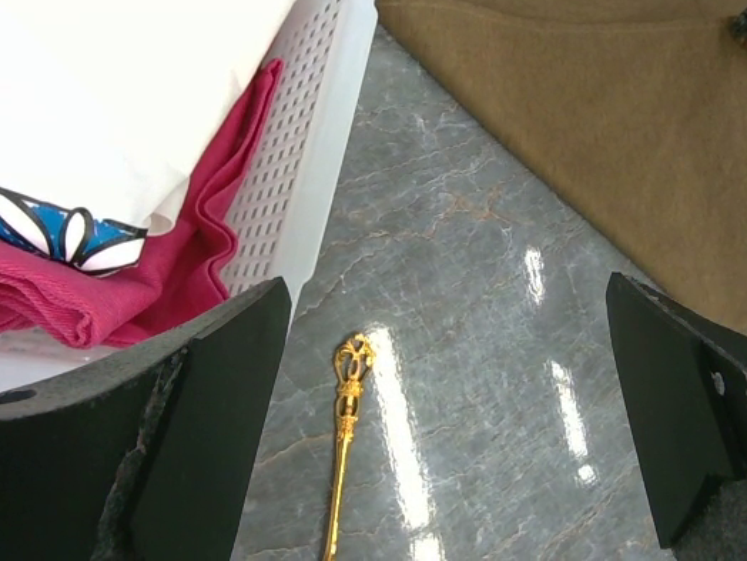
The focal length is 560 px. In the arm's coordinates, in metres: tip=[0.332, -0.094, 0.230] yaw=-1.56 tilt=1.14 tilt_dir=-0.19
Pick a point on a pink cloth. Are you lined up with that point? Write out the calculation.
Pink cloth: at (120, 310)
Spot straight below the gripper: (305, 322)
Error right in the image ~ -0.091 m
Error up in the image ~ 0.000 m
Image right, in the arm's axes = (cos(yaw), sin(yaw)) = (cos(-1.56), sin(-1.56)) = (0.011, -1.000)
Image up, in the arm's axes = (-sin(yaw), cos(yaw)) = (1.000, 0.011)
Move = error right * image right + error up * image up = -0.091 * (0.011, -1.000) + 0.000 * (1.000, 0.011) = (-0.001, 0.091) m
New position = tip + move = (0.332, -0.094) + (-0.001, 0.091) = (0.331, -0.003) m
Length of the move = sqrt((-0.001)**2 + 0.091**2) = 0.091 m
Lined up (within 0.02 m)? 0.091 >= 0.02, so no
